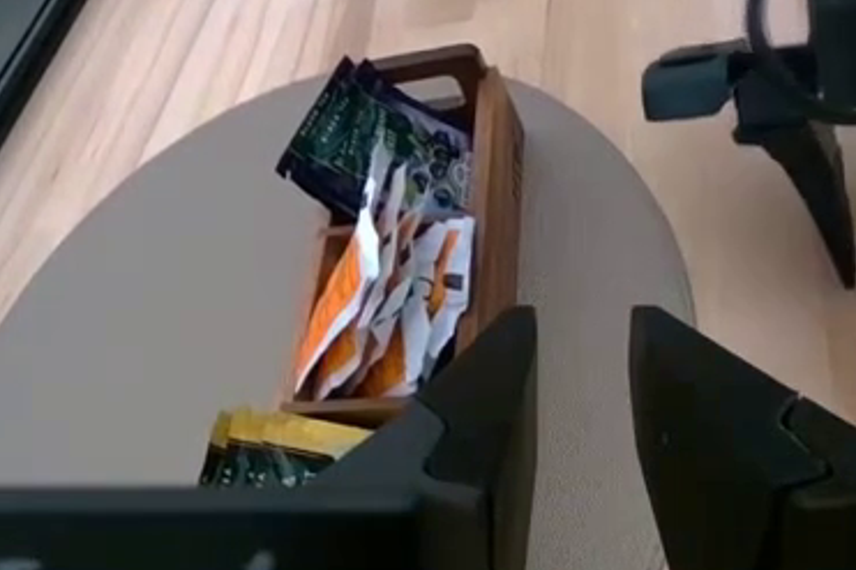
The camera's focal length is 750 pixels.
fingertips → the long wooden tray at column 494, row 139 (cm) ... 23
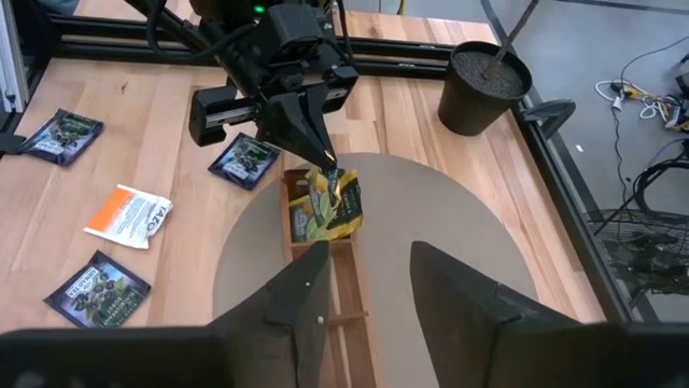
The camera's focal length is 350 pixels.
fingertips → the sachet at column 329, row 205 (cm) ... 25
